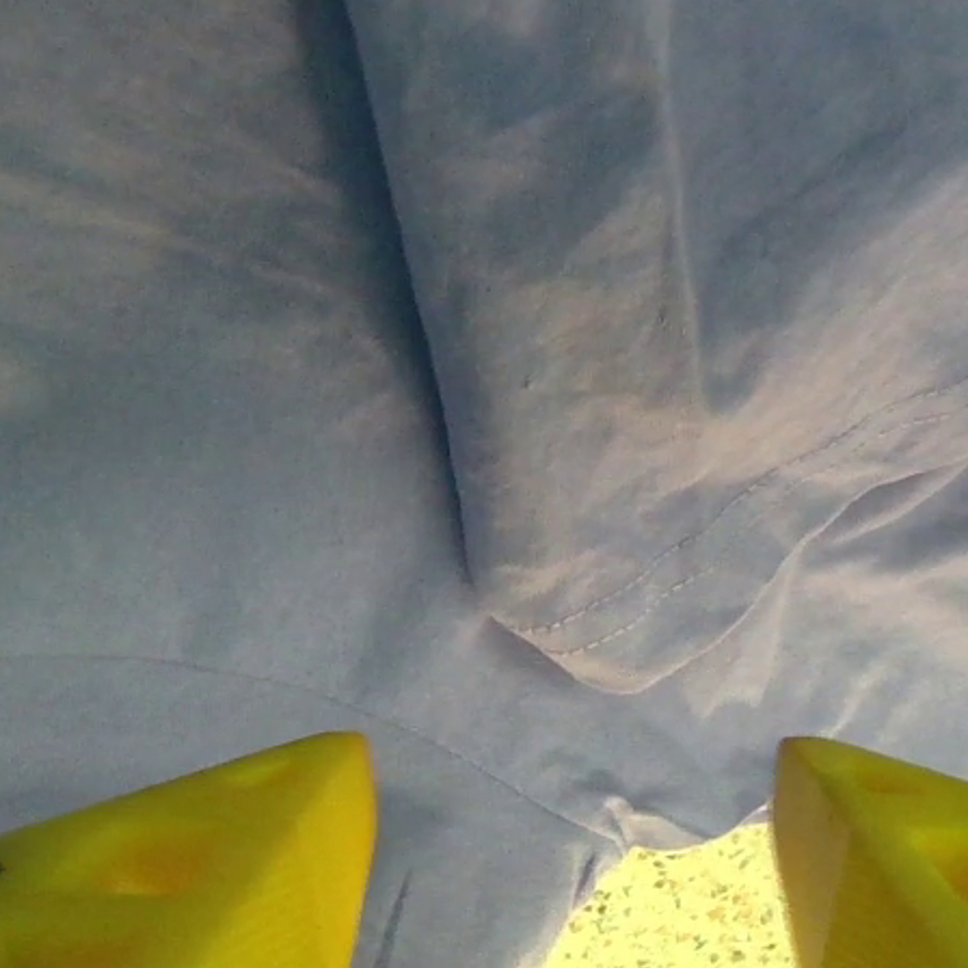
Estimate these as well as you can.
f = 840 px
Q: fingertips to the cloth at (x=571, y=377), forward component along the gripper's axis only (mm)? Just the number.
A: 68
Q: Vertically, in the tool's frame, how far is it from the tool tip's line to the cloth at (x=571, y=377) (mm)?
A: up: 22
